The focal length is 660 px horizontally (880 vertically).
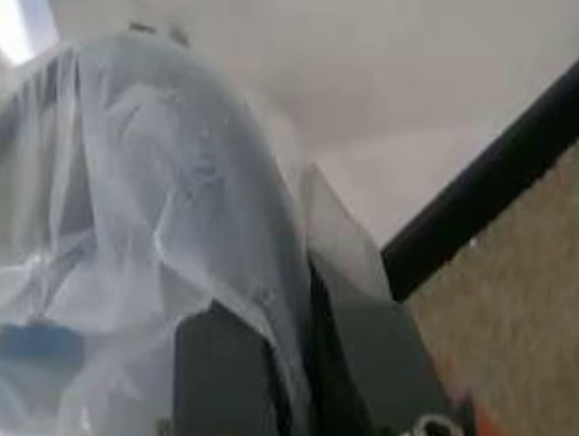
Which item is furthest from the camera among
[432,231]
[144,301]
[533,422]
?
[432,231]

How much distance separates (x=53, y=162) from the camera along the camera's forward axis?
15.9 cm

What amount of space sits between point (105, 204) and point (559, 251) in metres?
0.452

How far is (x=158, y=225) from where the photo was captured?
130mm

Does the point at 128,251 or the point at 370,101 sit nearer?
the point at 128,251

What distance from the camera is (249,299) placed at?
0.366 ft

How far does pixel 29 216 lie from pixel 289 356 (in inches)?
3.54

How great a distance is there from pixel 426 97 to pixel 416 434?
0.437m

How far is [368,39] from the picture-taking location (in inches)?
18.46

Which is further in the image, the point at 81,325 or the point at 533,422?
the point at 533,422

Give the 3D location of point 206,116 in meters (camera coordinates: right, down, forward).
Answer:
(-0.017, -0.015, 0.132)

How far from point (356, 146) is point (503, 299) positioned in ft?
0.489

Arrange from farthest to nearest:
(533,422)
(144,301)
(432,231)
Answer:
1. (432,231)
2. (533,422)
3. (144,301)

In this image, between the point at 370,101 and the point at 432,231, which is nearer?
the point at 370,101

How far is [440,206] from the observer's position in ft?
1.813

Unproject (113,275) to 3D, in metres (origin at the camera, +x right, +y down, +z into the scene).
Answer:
(-0.040, 0.010, 0.147)

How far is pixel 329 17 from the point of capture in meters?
0.455

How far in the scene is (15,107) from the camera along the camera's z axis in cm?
16.2

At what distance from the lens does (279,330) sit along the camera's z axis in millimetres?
112

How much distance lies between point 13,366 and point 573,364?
1.376 ft

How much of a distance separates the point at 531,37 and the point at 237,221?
42.8 cm

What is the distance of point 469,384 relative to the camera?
527 millimetres

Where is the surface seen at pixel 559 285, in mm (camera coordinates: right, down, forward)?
(198, 39, 513)
